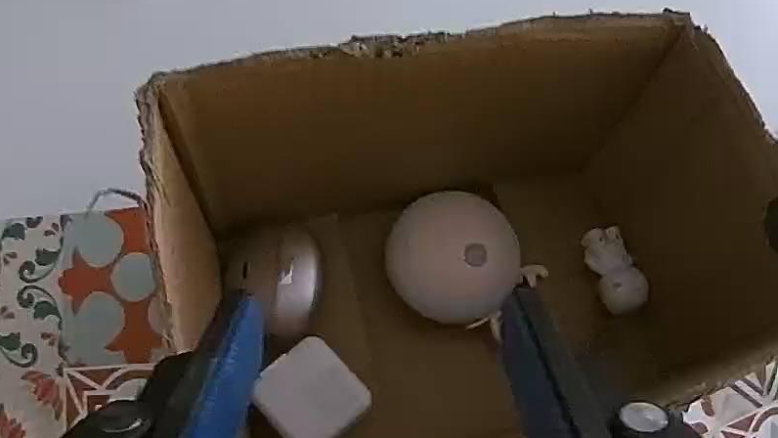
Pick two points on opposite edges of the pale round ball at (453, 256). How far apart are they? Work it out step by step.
Real size ≈ 7.1 cm
Opposite edges: (414, 311), (492, 202)
Size in the image = √((492 − 414)² + (311 − 202)²) = 134 px
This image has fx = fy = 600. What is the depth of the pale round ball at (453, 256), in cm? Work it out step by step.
Distance from the camera = focal length × real size / size in the image = 600 × 7.1 / 134 = 31.8 cm
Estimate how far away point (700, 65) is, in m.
0.245
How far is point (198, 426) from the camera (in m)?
0.079
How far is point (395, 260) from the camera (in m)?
0.307
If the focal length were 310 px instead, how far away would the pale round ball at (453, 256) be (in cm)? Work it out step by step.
Distance from the camera = focal length × real size / size in the image = 310 × 7.1 / 134 = 16.4 cm
